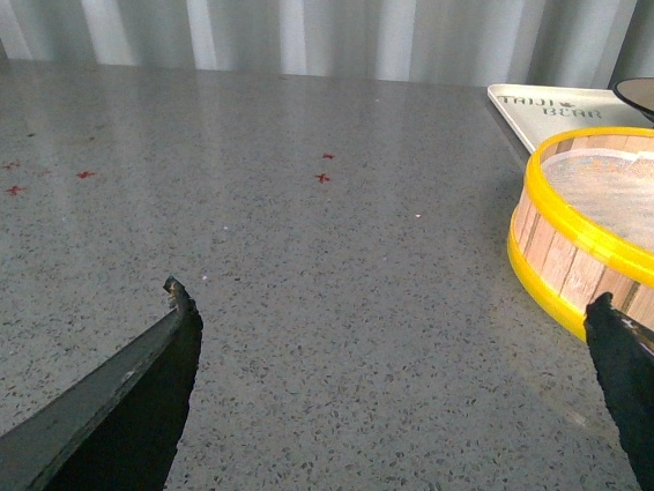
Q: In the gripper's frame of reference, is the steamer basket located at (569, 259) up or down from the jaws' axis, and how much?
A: You'd move 3.1 inches down.
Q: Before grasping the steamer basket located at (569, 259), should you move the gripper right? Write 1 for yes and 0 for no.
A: 1
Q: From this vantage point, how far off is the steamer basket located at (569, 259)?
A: Maybe 10.1 inches.
